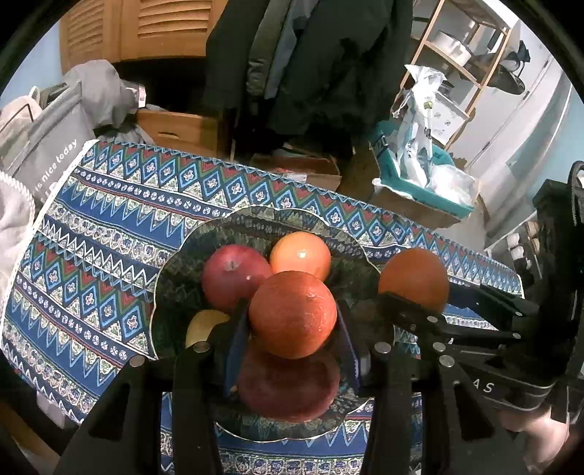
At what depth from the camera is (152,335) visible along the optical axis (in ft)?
0.519

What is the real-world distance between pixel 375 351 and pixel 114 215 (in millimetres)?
325

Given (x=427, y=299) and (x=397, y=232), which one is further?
(x=397, y=232)

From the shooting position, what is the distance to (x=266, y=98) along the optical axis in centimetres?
42.9

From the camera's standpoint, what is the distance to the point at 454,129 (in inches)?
22.12

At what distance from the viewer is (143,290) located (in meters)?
0.214

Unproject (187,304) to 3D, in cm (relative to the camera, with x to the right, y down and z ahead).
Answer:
(-10.5, 6.0, 20.7)

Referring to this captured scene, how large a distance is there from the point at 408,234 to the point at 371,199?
0.239m

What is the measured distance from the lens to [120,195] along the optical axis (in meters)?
0.245

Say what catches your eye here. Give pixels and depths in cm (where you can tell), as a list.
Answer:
- tabletop (91, 234)
- apple (234, 274): 19.2 cm
- bowl (172, 278): 19.6 cm

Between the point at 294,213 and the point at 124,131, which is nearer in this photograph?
the point at 294,213

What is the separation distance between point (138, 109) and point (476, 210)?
2108mm

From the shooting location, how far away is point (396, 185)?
46.8 cm

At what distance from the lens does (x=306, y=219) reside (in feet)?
0.846

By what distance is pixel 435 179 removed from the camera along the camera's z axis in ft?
1.684

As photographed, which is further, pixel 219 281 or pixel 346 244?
pixel 346 244

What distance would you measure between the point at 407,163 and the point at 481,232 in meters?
1.238

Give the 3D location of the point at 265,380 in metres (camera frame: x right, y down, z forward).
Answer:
(-0.015, 0.079, 0.115)
